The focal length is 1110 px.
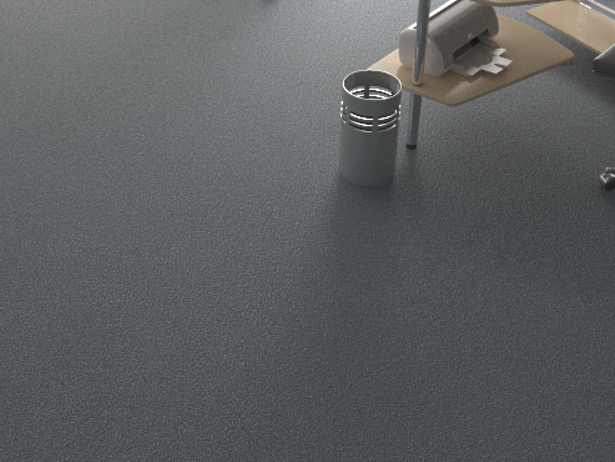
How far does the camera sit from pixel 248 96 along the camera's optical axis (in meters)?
4.45

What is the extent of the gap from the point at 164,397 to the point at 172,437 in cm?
15

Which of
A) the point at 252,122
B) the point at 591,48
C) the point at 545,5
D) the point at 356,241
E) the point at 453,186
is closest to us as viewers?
the point at 356,241

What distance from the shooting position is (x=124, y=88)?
4.48 meters

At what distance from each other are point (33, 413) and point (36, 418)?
0.02 m

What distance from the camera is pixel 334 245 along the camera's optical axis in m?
3.72

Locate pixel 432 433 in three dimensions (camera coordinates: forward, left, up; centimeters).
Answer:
(308, -35, -56)

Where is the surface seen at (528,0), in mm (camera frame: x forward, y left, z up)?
(3578, -727, 757)

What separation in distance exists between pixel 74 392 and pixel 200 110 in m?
1.52

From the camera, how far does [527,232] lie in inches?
149

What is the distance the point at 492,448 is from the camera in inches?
120

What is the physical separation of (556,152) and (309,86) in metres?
1.05

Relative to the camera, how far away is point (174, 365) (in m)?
3.27

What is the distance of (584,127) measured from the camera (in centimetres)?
433

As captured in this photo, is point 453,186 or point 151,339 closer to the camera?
point 151,339

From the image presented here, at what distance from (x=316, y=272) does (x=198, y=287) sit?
38 cm

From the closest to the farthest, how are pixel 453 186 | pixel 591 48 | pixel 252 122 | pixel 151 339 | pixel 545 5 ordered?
pixel 151 339 → pixel 453 186 → pixel 252 122 → pixel 591 48 → pixel 545 5

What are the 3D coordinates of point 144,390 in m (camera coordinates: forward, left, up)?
(3.19, 0.46, -0.45)

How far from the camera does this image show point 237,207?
12.7ft

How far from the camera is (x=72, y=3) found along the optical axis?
5054 millimetres

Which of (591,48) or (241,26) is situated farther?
(241,26)

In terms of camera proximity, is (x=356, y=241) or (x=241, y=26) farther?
(x=241, y=26)

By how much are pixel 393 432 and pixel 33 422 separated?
986mm
